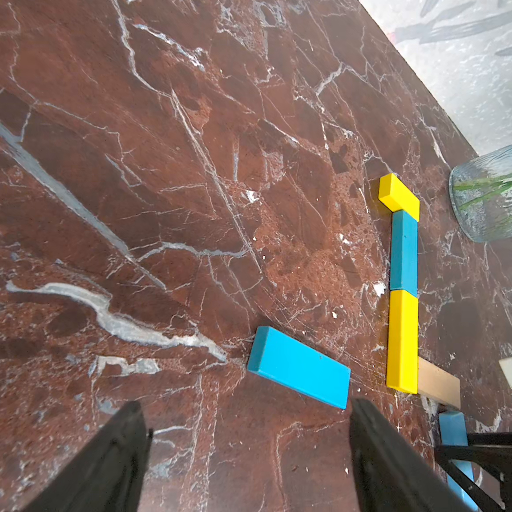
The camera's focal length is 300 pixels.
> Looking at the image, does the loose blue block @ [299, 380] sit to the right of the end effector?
Yes.
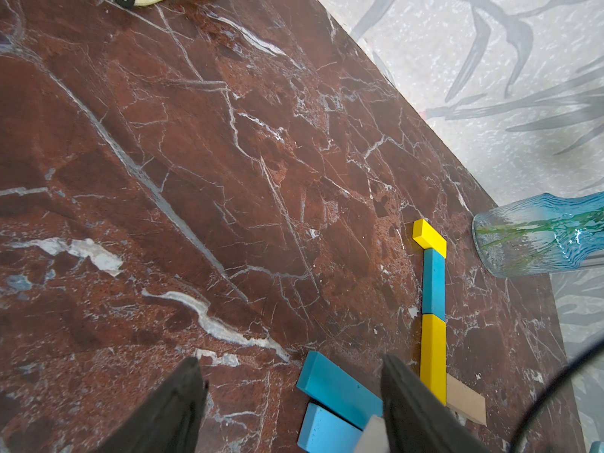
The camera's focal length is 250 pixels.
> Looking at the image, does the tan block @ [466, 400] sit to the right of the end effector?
Yes.
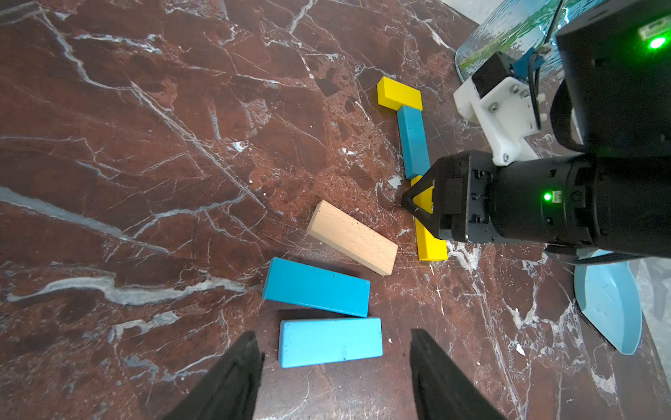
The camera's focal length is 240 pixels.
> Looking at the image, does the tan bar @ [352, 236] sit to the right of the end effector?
Yes.
